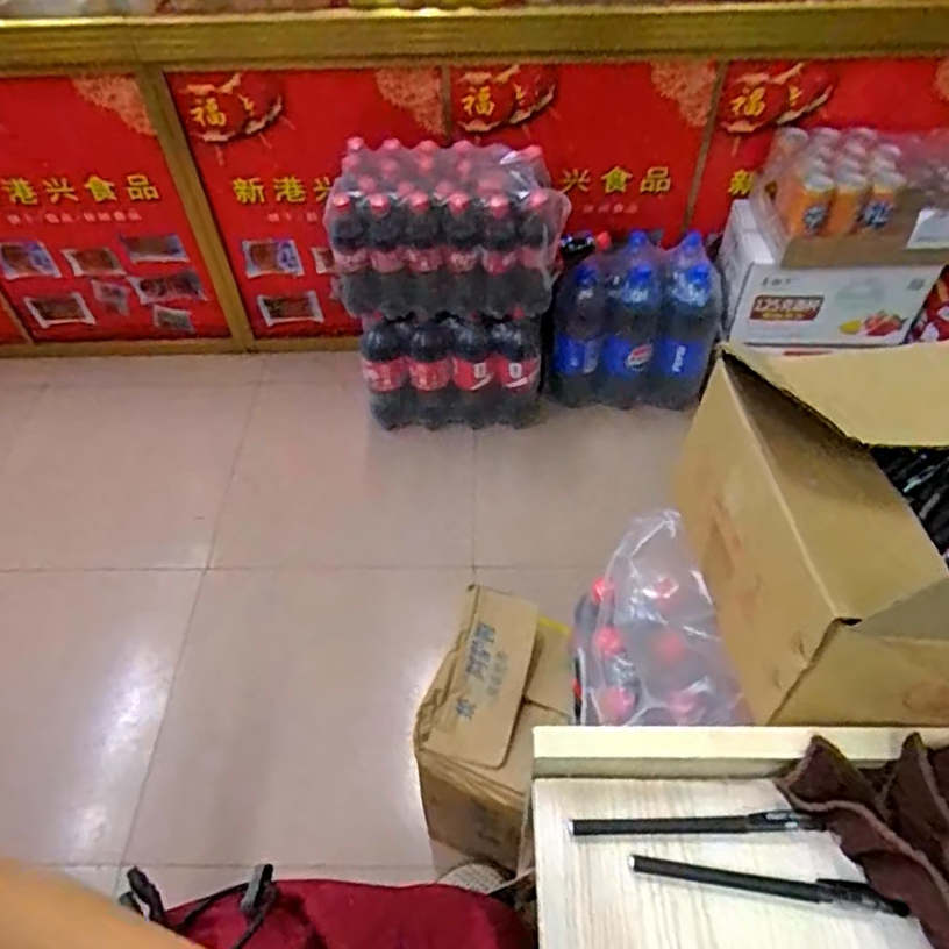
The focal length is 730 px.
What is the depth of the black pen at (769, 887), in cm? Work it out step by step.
Edges: (630, 860), (903, 903)
Physical size across the line of sight ≈ 15.0 cm
Size in pixels = sqrt((903 - 630)^2 + (903 - 860)^2) = 276 px
Depth = focal length * physical size / size in pixels = 730 * 15.0 / 276 = 39.7 cm
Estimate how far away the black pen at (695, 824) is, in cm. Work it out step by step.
Edges: (569, 831), (819, 820)
Physical size across the line of sight ≈ 14.1 cm
Size in pixels = sqrt((819 - 569)^2 + (831 - 820)^2) = 250 px
Depth = focal length * physical size / size in pixels = 730 * 14.1 / 250 = 41.2 cm
